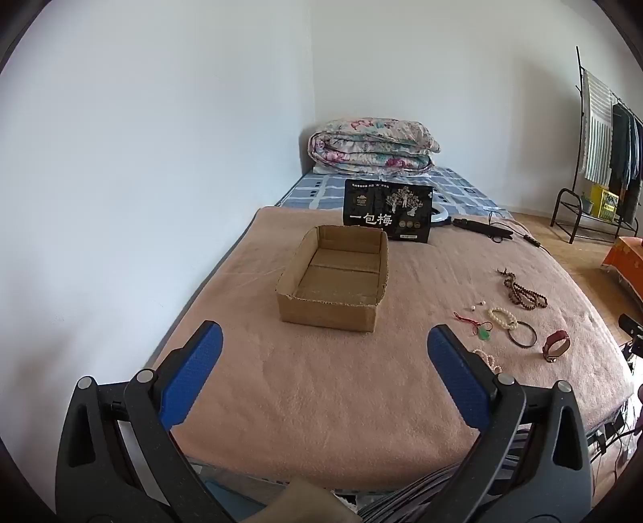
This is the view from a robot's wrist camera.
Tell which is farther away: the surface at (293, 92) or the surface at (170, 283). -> I think the surface at (293, 92).
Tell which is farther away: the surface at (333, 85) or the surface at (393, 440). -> I think the surface at (333, 85).
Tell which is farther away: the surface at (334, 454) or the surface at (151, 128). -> I think the surface at (151, 128).
